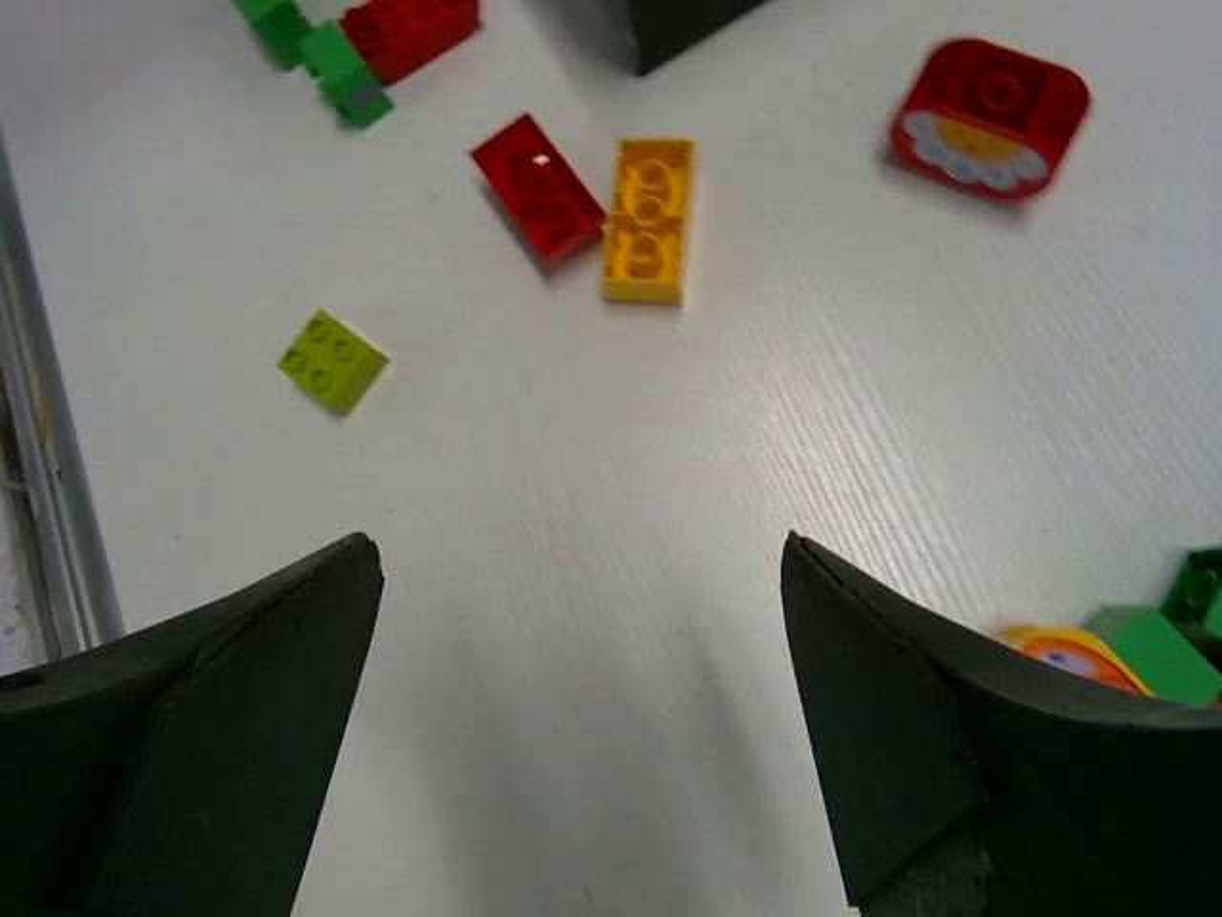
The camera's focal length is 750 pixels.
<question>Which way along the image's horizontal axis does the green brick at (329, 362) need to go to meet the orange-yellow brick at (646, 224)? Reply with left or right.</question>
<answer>right</answer>
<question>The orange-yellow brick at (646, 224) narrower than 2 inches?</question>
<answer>yes</answer>
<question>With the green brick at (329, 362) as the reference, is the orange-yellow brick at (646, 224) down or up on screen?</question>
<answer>up</answer>
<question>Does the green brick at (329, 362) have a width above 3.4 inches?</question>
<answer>no</answer>
